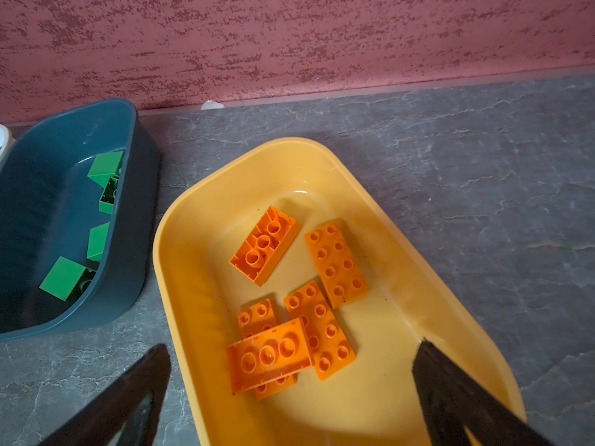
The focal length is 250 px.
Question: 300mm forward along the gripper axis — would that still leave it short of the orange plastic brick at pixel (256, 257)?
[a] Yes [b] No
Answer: b

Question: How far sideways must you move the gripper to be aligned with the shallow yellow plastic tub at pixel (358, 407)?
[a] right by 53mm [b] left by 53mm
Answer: a

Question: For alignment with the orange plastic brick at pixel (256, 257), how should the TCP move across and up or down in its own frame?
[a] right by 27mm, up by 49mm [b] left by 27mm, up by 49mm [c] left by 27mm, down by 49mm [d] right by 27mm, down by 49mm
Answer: c

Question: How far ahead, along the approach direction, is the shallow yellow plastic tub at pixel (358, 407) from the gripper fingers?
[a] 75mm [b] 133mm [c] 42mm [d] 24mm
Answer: c

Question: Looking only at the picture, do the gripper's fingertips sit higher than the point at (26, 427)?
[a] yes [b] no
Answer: a

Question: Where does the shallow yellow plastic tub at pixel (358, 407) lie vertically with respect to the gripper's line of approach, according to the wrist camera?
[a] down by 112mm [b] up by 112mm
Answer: a

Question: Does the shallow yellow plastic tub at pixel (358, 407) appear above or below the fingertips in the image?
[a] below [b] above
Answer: a

